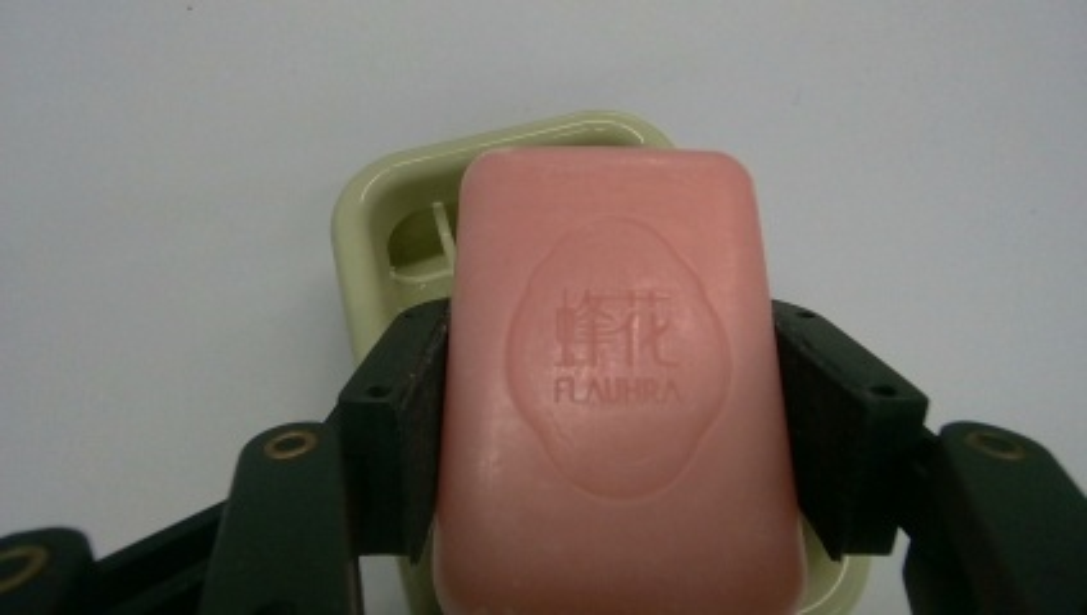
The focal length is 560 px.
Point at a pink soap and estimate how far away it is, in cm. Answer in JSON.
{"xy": [616, 500], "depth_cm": 7.1}
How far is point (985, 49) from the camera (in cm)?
20.2
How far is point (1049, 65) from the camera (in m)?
0.200
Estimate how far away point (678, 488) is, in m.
0.071
